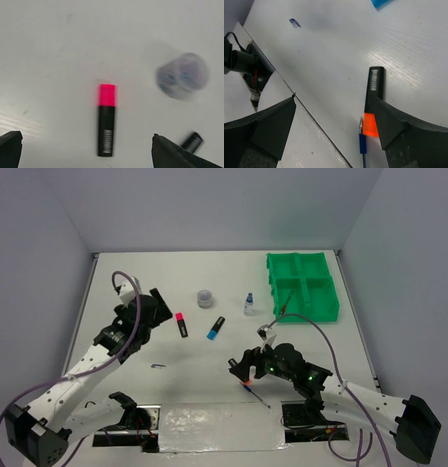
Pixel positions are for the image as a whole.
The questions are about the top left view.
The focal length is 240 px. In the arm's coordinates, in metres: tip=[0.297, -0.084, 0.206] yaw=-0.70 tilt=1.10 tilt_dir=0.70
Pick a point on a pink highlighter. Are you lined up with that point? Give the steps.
Pink highlighter: at (106, 121)
Going straight down, the gripper lands at: (45, 148)
Gap right in the image ≈ 0.083 m
Gap up in the image ≈ 0.040 m
Image right, in the arm's axes = (cos(yaw), sin(yaw)) = (cos(-0.70), sin(-0.70)) = (0.765, -0.644)
Image up, in the arm's axes = (-sin(yaw), cos(yaw)) = (0.644, 0.765)
Move = gap right × image right + gap up × image up = 0.083 × (0.765, -0.644) + 0.040 × (0.644, 0.765) = (0.089, -0.023) m
Goal = tip + move = (0.297, -0.084) + (0.089, -0.023) = (0.386, -0.107) m
Distance to move = √(0.089² + (-0.023)²) = 0.092 m
Lined up (within 0.02 m)? 0.092 ≥ 0.02, so no
